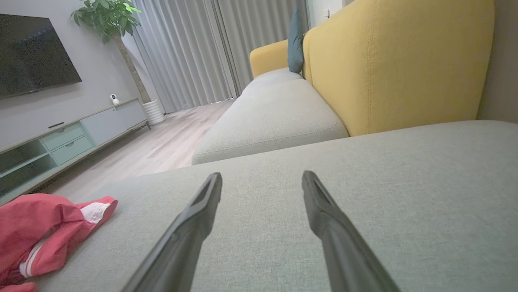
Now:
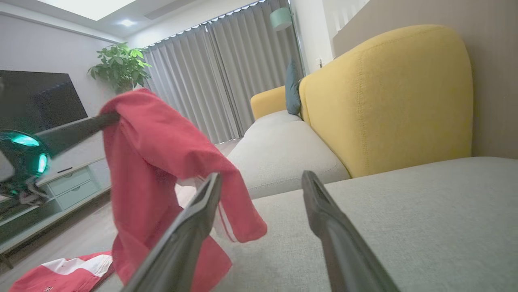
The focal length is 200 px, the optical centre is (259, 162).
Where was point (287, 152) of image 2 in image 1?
[287, 110]
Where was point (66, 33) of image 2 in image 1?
out of view
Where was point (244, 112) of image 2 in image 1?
[242, 68]
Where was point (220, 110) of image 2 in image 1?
[217, 66]
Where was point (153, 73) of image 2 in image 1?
[142, 20]
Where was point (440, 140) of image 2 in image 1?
[448, 101]
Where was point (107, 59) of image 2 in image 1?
[91, 2]
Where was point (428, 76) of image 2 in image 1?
[447, 28]
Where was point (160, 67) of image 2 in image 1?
[150, 13]
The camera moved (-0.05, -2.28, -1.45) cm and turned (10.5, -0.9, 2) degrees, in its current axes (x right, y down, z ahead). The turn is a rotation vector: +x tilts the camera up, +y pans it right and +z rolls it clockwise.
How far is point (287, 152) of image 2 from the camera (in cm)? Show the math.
Match in image 1: (287, 110)
Lens distortion: small
With the camera's turn undone = (287, 110) rotated by (-10.5, 0.9, -2) degrees = (288, 147)
Disparity in y = 147 - 152 = -5 px, too small to triangulate
Depth ≈ 83.7 cm
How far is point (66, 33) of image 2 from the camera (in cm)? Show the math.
Match in image 1: out of view, so can't triangulate
Depth ≈ 253.8 cm
